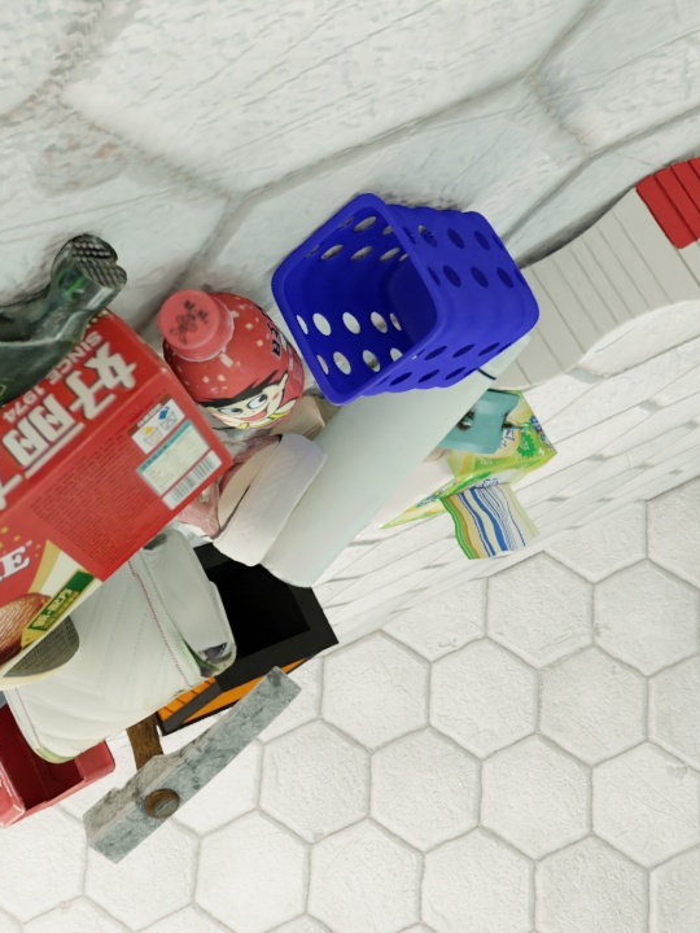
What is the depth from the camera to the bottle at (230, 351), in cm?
62.4
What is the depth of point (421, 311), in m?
0.601
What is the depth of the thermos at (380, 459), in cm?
79.4
